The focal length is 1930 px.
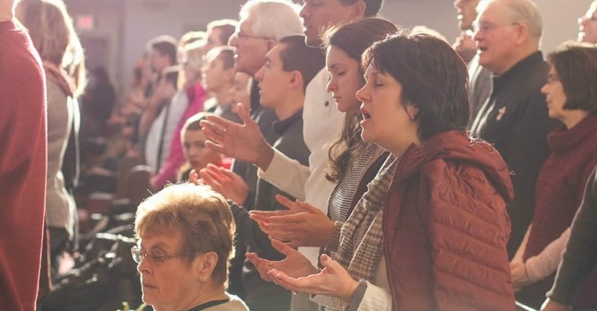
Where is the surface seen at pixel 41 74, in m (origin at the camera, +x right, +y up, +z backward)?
(-0.49, 0.15, -3.67)

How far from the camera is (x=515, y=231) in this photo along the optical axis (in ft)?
23.3

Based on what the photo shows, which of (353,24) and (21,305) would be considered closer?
(21,305)

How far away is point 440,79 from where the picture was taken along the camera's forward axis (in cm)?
378

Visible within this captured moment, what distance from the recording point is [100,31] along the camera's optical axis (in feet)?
104

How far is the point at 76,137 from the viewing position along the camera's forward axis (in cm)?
758

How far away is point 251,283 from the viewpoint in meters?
6.09

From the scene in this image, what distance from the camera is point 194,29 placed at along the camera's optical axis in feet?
84.7

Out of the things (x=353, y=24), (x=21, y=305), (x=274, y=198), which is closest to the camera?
(x=21, y=305)

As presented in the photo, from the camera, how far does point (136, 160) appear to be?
13.0 metres

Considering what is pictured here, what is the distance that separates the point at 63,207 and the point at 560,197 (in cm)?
175

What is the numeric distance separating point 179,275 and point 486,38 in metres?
3.29

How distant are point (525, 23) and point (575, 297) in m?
1.27

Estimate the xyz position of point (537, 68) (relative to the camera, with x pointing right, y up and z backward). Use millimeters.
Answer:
(888, 324, -7161)

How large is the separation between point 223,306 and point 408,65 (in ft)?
2.21

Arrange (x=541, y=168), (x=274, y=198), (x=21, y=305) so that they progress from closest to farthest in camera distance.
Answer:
(x=21, y=305), (x=274, y=198), (x=541, y=168)

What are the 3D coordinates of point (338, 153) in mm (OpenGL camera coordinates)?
(100, 4, -4769)

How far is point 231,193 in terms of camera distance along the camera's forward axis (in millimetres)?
5519

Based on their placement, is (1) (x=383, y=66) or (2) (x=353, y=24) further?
(2) (x=353, y=24)

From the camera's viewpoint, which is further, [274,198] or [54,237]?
[54,237]

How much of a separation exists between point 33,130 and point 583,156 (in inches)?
127

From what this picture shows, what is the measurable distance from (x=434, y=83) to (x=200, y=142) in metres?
4.06

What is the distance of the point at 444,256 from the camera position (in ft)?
11.4
